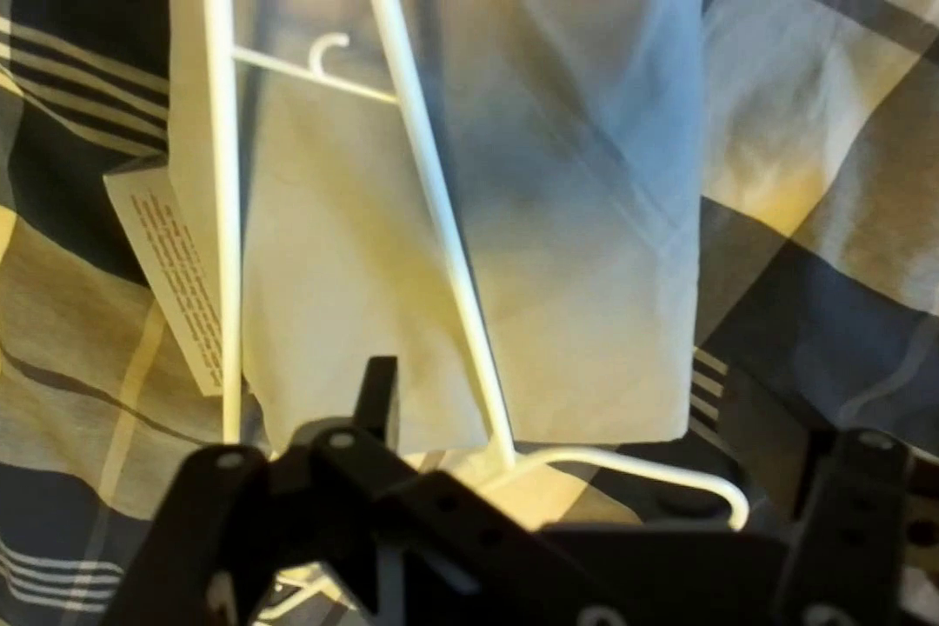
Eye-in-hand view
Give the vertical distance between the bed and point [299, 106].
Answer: Around 55 millimetres
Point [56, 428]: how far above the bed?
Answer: Around 0 millimetres
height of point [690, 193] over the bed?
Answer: Around 45 millimetres
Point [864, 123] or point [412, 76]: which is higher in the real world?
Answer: Point [412, 76]
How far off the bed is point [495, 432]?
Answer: Around 46 millimetres
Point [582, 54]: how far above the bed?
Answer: Around 54 millimetres
